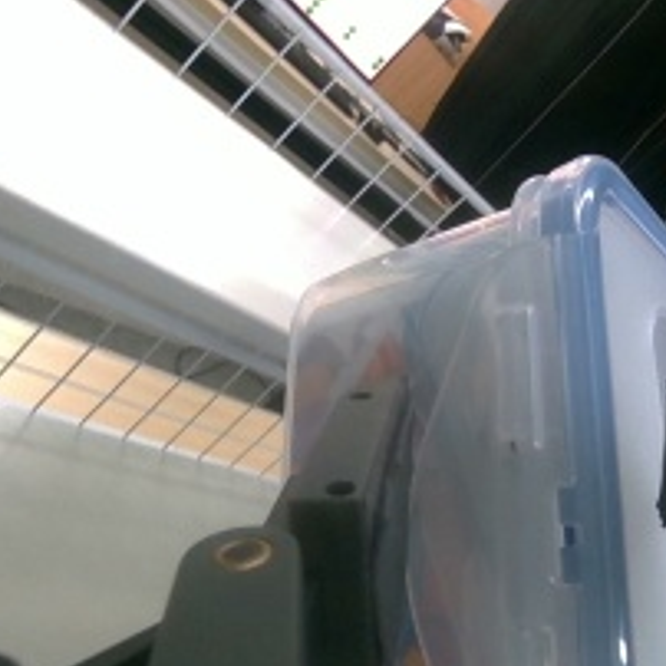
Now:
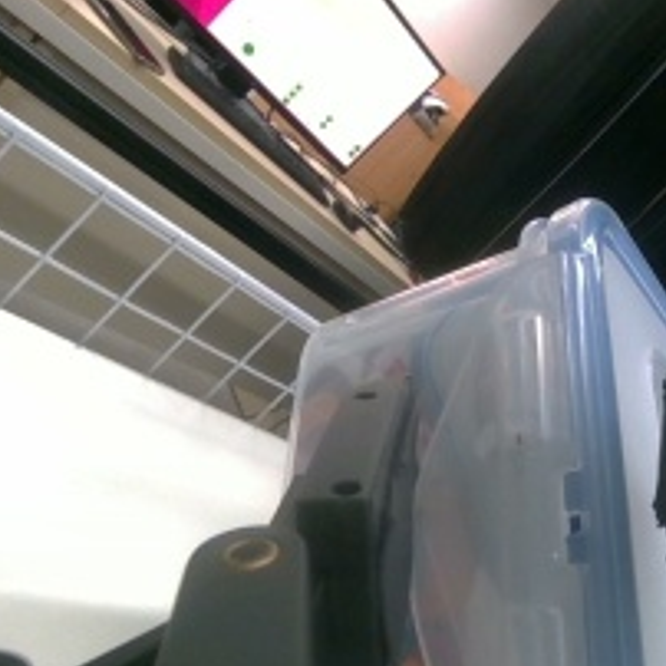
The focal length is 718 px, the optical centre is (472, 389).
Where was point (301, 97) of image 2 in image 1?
[324, 7]
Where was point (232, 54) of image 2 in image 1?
out of view
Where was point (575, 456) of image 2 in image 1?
moved
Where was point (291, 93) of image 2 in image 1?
[315, 3]
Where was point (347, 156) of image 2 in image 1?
[371, 69]
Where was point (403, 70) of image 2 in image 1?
out of view
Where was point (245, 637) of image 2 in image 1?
on the gripper
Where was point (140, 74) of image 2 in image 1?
out of view
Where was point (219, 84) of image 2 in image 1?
out of view
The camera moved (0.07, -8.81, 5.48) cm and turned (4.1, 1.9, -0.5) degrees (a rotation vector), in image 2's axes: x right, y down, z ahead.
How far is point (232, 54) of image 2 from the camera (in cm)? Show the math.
Match in image 1: out of view, so can't triangulate
Estimated depth ≈ 147.1 cm
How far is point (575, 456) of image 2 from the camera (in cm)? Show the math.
Match in image 1: it moved, so can't triangulate
Estimated depth ≈ 8.9 cm
